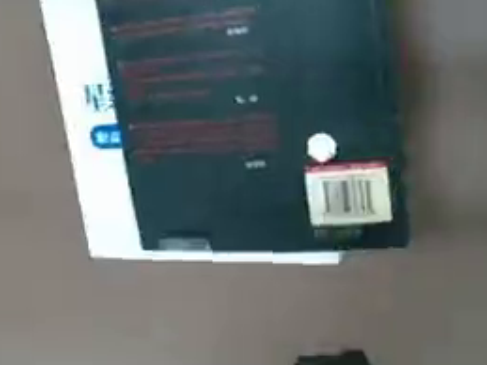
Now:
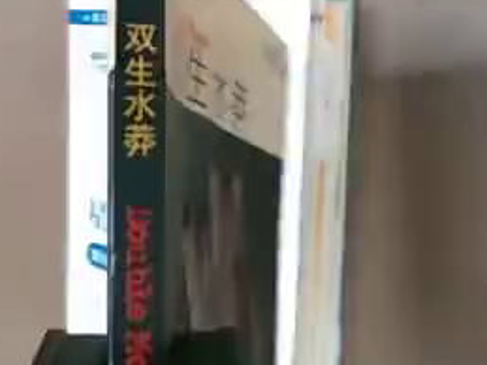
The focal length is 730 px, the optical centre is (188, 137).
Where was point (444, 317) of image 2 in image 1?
[437, 91]
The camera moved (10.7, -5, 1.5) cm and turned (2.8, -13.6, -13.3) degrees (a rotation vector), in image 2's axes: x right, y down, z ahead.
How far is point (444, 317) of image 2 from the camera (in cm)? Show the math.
Match in image 1: (437, 91)
Lens distortion: small
Corrected for the turn = (437, 91) rotated by (-2.8, 13.6, 13.3) degrees = (651, 211)
Parallax in x = 651 - 444 = 207 px
Pixels from centre = 651 - 188 = 463 px
Depth = (focal length · move right - pixels from centre · move ahead) / parallax = (730 · 10.7 - 463 · 1.5) / 207 = (7811 - 694.5) / 207 = 7116.5 / 207 = 34.4 cm
